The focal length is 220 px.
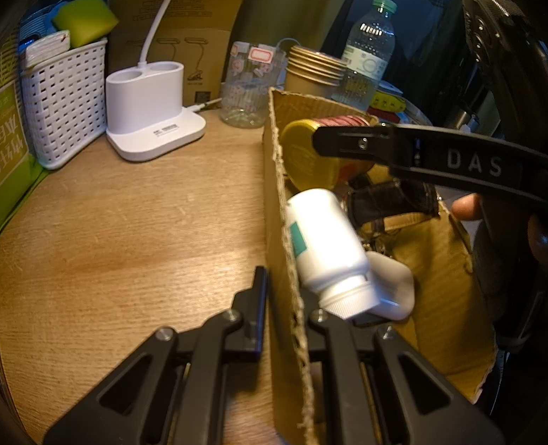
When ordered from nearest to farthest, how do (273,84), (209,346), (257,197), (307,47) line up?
(209,346) < (257,197) < (273,84) < (307,47)

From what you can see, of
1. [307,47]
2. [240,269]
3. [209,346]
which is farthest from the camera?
[307,47]

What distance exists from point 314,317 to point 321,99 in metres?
0.203

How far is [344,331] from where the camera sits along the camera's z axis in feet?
0.224

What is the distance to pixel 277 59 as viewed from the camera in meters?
0.183

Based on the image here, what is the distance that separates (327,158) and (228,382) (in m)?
0.149

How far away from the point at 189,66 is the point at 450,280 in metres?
0.340

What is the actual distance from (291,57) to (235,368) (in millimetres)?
293

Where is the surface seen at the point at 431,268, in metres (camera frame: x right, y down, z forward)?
(0.116, 0.034, 0.126)

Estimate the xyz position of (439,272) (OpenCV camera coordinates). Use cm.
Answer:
(11.8, 3.6, 11.8)

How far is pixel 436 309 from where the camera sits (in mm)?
111

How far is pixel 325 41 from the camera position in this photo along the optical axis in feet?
1.262

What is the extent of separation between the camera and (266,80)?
0.199 meters

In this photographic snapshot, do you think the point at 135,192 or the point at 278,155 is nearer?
the point at 278,155

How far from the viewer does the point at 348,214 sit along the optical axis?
0.126 meters

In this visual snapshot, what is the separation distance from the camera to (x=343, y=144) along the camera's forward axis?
10.4cm

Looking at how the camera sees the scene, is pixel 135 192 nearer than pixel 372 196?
No

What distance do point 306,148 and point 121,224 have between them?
0.474 ft

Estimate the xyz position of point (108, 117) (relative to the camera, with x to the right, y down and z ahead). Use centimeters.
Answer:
(-17.0, -10.7, 15.4)

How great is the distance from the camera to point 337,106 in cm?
20.0

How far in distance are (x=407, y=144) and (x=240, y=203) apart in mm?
128

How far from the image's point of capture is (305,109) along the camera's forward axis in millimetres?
201

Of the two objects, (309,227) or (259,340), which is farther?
(309,227)
